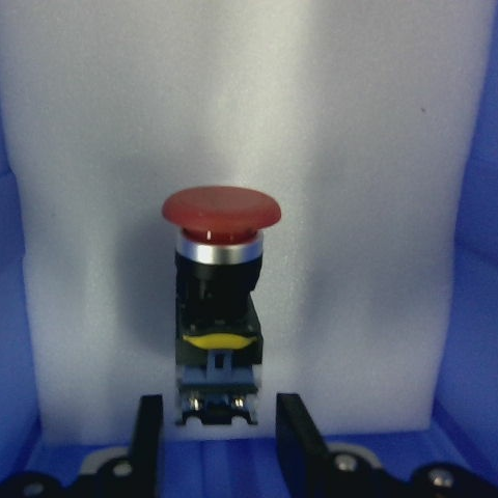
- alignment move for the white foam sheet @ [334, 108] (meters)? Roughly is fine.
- Move 0.04m to the right and 0.11m up to align with the white foam sheet @ [334, 108].
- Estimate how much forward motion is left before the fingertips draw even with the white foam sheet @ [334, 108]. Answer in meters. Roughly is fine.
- The white foam sheet @ [334, 108] is 0.03m ahead.
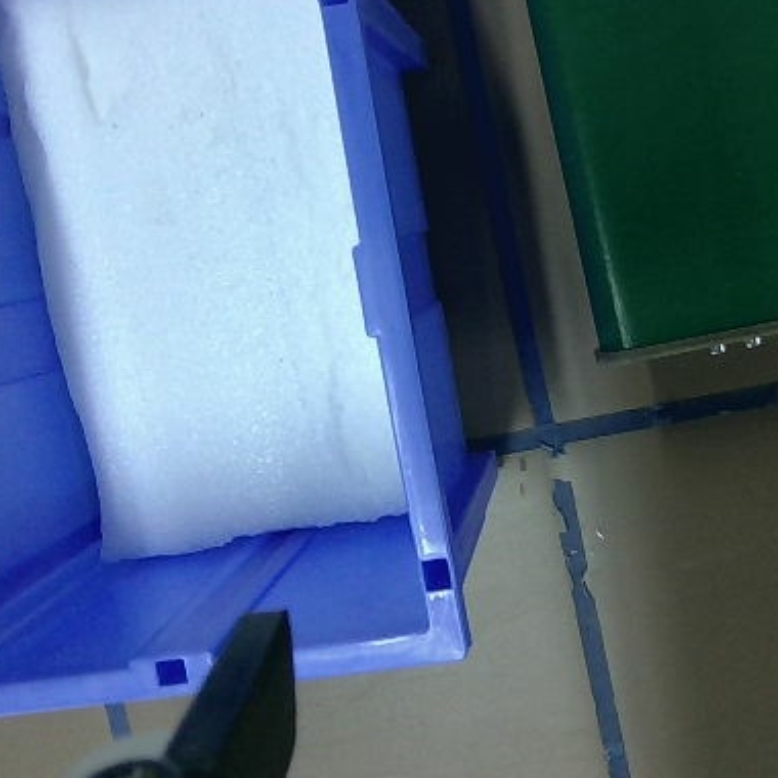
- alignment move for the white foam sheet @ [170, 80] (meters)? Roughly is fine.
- Move 0.16m to the left and 0.12m up to align with the white foam sheet @ [170, 80].
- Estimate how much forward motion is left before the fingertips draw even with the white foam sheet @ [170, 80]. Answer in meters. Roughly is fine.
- The white foam sheet @ [170, 80] is 0.26m ahead.
